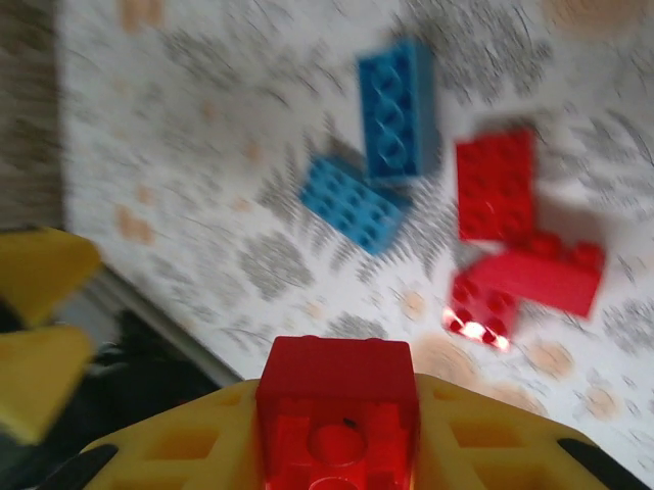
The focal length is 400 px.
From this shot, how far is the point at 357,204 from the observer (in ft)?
0.715

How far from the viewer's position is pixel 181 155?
0.341 meters

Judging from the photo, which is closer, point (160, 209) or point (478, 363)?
point (478, 363)

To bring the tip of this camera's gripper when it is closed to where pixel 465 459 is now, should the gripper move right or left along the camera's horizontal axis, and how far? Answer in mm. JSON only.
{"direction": "right", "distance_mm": 19}

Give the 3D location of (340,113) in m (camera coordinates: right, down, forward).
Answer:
(0.006, -0.078, 0.236)

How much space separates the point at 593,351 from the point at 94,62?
1.584 ft

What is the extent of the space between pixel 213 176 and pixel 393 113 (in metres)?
0.177

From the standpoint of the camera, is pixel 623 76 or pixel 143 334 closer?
pixel 623 76

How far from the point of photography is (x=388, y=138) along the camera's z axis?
0.198m

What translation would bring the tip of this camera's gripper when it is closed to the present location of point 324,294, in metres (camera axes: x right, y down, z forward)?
(-0.005, -0.002, 0.179)

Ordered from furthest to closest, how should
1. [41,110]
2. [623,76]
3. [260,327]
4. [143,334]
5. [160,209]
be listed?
[41,110], [143,334], [160,209], [260,327], [623,76]

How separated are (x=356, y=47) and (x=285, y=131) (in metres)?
0.071

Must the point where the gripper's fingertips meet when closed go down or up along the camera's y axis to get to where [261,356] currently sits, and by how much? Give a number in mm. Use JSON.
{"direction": "down", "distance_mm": 56}

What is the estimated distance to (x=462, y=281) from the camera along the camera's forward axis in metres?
0.190

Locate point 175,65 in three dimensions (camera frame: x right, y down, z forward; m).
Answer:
(-0.126, -0.146, 0.323)

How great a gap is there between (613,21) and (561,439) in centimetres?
16.6

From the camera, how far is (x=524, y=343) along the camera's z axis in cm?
19.8

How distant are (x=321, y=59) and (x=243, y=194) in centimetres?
11.4

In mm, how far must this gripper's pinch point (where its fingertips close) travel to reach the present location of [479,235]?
117

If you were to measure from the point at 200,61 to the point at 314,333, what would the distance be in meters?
0.222

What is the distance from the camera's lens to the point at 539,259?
0.158 metres

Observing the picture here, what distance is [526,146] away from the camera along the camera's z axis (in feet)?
0.535

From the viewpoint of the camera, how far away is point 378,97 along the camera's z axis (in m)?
0.199

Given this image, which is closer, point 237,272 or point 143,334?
point 237,272

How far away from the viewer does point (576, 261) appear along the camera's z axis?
153mm

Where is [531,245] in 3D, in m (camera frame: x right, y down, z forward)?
(0.083, 0.000, 0.163)

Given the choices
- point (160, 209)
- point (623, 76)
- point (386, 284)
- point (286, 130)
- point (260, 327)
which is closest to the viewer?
point (623, 76)
